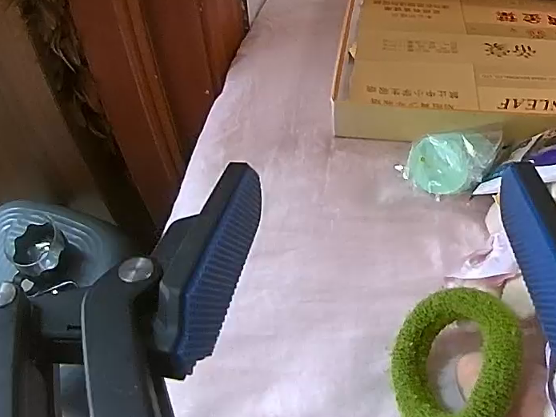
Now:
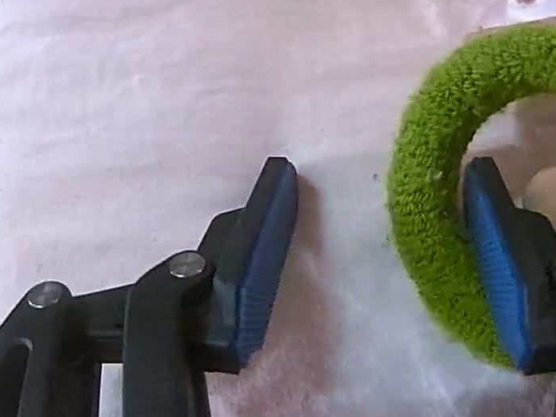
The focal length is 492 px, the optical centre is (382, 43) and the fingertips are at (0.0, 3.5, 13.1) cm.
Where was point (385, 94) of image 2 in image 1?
[398, 306]
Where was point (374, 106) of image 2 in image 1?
[391, 312]
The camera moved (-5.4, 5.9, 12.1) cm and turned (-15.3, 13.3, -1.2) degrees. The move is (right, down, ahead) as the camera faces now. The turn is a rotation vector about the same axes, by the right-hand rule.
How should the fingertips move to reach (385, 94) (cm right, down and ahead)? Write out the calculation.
Same point in image 1: (398, 306)
Lens distortion: noticeable, but triangulation still works here
Corrected for the turn = (398, 306) rotated by (15.3, -13.3, 1.2) degrees = (282, 157)
Shift in x = 282 − 385 = -103 px
Pixels from centre = 282 − 382 = -100 px
Depth = (focal length × move right − pixels from centre × move ahead) ÷ shift = (492 × (-5.4) − (-100) × 12.1) ÷ (-103) = (-2656.8 − (-1210)) ÷ (-103) = -1446.8 ÷ (-103) = 14.0 cm
Right of the camera = (x − centre x) × depth ÷ focal length = (385 − 382) × 14.0 ÷ 492 = 0.1 cm
Down from the camera = (y − centre y) × depth ÷ focal length = (94 − 43) × 14.0 ÷ 492 = 1.5 cm
Offset = (right, down, depth) − fingertips = (0.1, 1.5, 14.0) − (0.0, 3.5, 13.1) = (0.1, -2.0, 0.9) cm
If I closed now, would that point be between the fingertips? no
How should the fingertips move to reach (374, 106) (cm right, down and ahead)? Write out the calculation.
Same point in image 1: (391, 312)
Lens distortion: noticeable, but triangulation still works here
Corrected for the turn = (391, 312) rotated by (15.3, -13.3, 1.2) degrees = (275, 163)
Shift in x = 275 − 374 = -99 px
Pixels from centre = 275 − 382 = -107 px
Depth = (focal length × move right − pixels from centre × move ahead) ÷ shift = (492 × (-5.4) − (-107) × 12.1) ÷ (-99) = (-2656.8 − (-1294.7)) ÷ (-99) = -1362.1 ÷ (-99) = 13.8 cm
Right of the camera = (x − centre x) × depth ÷ focal length = (374 − 382) × 13.8 ÷ 492 = -0.2 cm
Down from the camera = (y − centre y) × depth ÷ focal length = (106 − 43) × 13.8 ÷ 492 = 1.8 cm
Offset = (right, down, depth) − fingertips = (-0.2, 1.8, 13.8) − (0.0, 3.5, 13.1) = (-0.2, -1.7, 0.7) cm
If I closed now, would that point be between the fingertips? maybe
